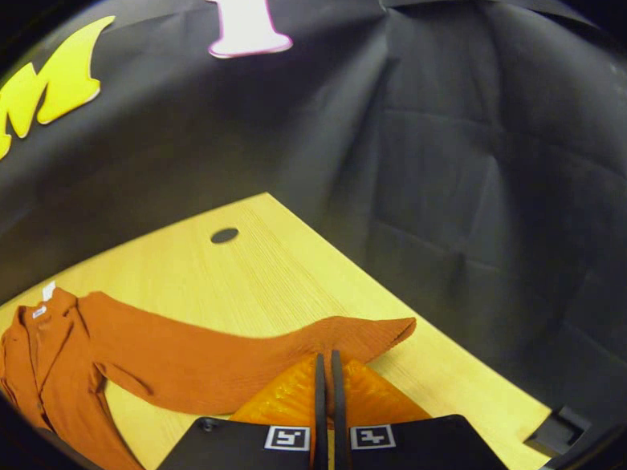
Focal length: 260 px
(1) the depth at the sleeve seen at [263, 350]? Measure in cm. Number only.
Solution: 21.4
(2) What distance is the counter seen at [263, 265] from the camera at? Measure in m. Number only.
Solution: 0.341
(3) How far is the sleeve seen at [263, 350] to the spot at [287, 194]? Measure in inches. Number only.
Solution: 19.1
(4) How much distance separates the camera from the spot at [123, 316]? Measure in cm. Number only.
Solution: 26.0
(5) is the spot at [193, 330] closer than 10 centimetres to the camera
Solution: no
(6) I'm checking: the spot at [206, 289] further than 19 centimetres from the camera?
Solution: yes
